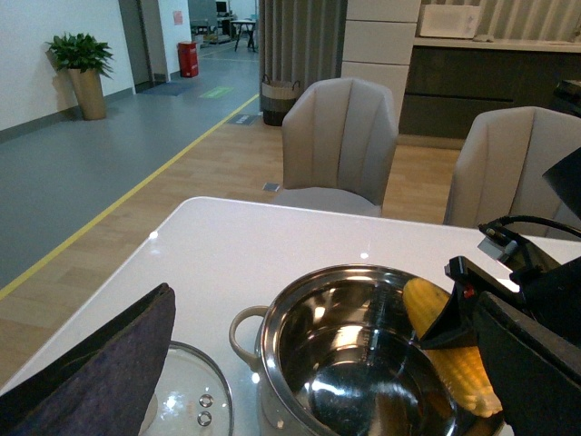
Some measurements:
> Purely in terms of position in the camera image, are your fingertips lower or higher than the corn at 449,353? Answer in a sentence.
The fingertips are higher in the camera image.
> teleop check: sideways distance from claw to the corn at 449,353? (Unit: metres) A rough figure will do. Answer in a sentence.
I need to move sideways to line up with the corn at 449,353, and the move is 0.12 meters right.
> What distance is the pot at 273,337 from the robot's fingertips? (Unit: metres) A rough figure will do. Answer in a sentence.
The gap from the gripper tips to the pot at 273,337 is around 0.28 meters.
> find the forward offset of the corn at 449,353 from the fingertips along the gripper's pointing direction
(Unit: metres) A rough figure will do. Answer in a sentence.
The remaining forward travel before the fingers are even with the corn at 449,353 is 0.12 meters.
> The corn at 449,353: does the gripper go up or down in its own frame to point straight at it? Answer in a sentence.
To aim directly at the corn at 449,353, the end effector must shift, in its own frame, down.
